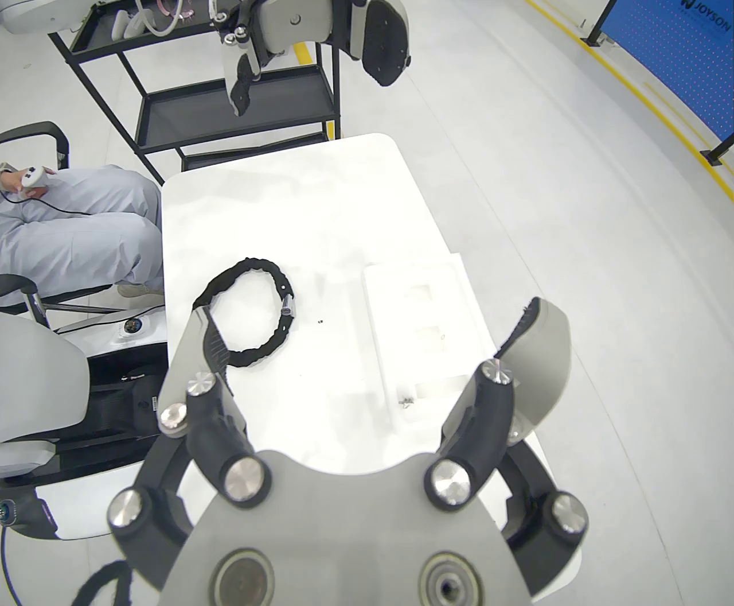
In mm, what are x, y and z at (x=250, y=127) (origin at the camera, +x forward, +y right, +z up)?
(1014, -417, 609)

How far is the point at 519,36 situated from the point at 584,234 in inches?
84.66

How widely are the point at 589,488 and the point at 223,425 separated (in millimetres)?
1435

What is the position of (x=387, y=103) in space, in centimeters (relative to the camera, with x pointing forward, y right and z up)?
(176.2, 17.3, 121.3)

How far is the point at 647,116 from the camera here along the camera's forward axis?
1.92 metres

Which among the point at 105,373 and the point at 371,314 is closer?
the point at 371,314

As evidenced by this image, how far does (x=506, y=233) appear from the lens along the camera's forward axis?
1392 millimetres

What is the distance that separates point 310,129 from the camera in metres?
1.56

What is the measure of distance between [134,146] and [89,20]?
42.2cm

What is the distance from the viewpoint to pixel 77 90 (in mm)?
1705

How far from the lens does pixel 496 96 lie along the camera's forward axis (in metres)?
1.86

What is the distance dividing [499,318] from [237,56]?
1273mm

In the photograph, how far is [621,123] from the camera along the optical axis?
1.85 m

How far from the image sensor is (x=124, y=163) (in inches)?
57.22

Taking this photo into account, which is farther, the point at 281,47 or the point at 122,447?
the point at 122,447

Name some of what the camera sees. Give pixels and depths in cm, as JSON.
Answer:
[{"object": "small metal key", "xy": [406, 400], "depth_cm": 45.0}, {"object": "lock", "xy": [258, 265], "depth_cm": 54.9}, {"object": "white foam tray", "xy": [424, 310], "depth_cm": 51.6}, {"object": "white table", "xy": [287, 189], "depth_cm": 65.0}]

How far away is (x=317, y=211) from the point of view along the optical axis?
629 millimetres

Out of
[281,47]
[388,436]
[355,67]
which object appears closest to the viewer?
[281,47]
